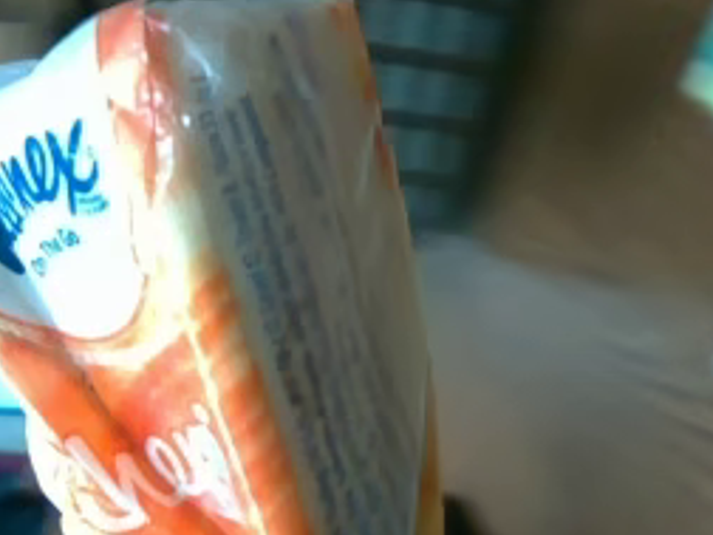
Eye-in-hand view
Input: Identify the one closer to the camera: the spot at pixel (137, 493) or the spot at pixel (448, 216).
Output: spot at pixel (137, 493)
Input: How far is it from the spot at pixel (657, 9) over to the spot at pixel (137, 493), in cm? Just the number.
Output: 38.2
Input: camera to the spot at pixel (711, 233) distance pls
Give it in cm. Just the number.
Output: 36.3
